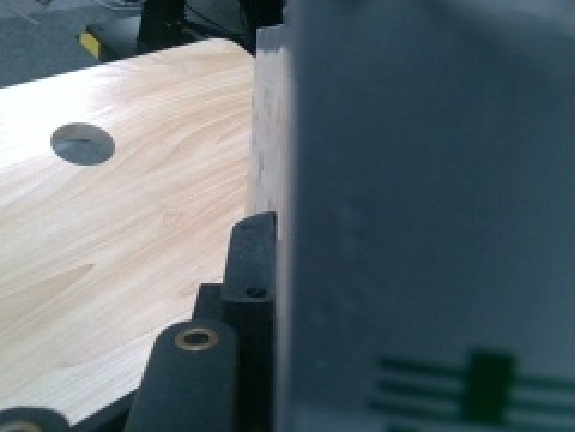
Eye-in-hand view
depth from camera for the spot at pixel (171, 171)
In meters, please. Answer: Around 0.434 m.
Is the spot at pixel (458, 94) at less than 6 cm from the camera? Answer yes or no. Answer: Yes.
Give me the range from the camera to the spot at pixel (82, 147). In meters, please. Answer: Around 0.418 m.
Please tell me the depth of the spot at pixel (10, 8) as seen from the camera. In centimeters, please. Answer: Around 148.5 cm.
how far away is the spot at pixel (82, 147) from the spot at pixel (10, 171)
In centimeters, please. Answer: Around 6.0 cm.
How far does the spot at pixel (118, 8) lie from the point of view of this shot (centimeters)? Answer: Around 167.4 cm.
